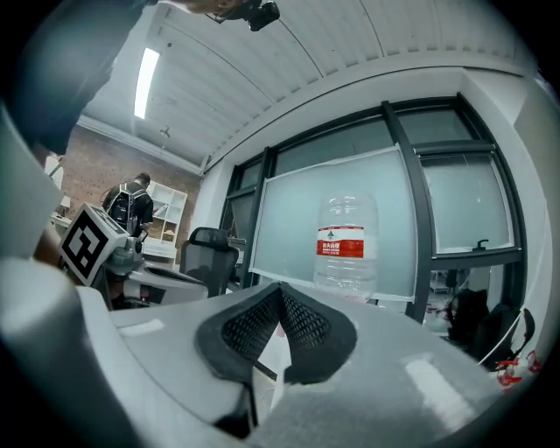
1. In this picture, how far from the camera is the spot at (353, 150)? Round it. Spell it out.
forty-seven inches
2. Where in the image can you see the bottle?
(346, 248)
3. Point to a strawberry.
not found
